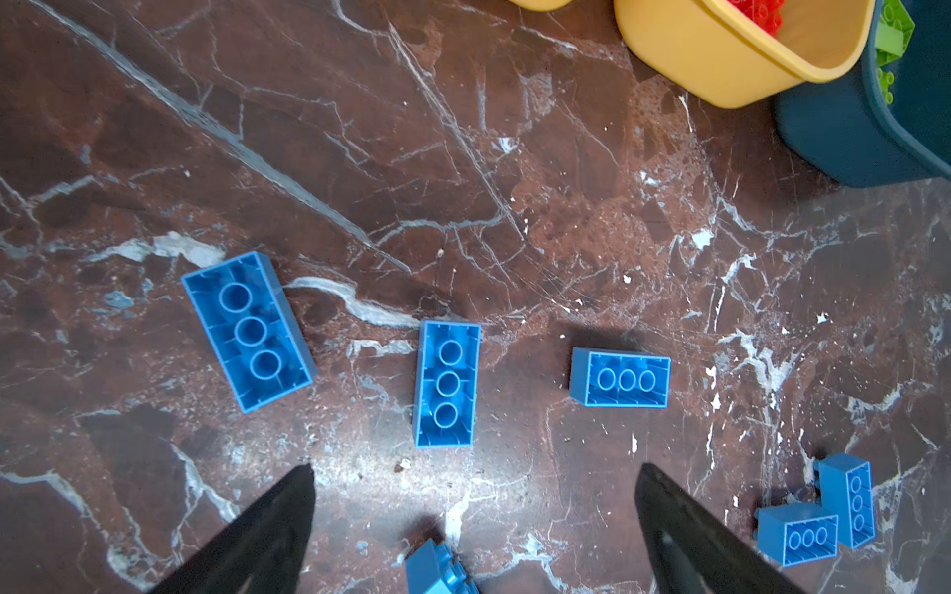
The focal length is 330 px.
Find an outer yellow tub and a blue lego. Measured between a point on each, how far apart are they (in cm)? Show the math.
Outer yellow tub: pixel (701, 44), depth ~ 20.6 cm
Blue lego: pixel (236, 291), depth ~ 15.7 cm
Gap in the image plane ~ 29.1 cm
Depth gap = 20.6 - 15.7 = 4.9 cm
Straight-line distance = sqrt(gap in the image plane**2 + depth gap**2) = sqrt(29.1**2 + 4.9**2) = 29.5 cm
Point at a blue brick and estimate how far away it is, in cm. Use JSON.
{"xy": [615, 378], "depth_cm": 21.6}
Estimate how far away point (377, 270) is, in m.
0.193
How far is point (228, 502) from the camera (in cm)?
17.3
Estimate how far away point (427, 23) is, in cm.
20.0
